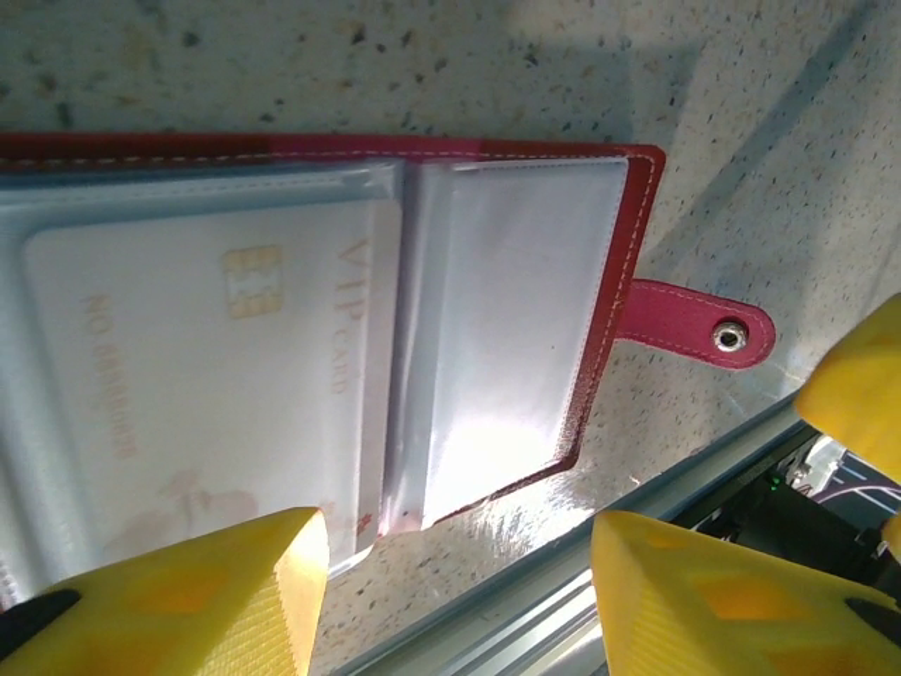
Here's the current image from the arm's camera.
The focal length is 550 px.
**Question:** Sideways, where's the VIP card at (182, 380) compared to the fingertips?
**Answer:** Left: 1.7 inches

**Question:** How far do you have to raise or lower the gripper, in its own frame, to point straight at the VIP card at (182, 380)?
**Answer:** Up: 1.1 inches

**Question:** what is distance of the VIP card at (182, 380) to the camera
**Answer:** Roughly 3.3 inches

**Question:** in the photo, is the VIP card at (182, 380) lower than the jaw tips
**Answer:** No

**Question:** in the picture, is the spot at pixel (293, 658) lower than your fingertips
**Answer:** Yes

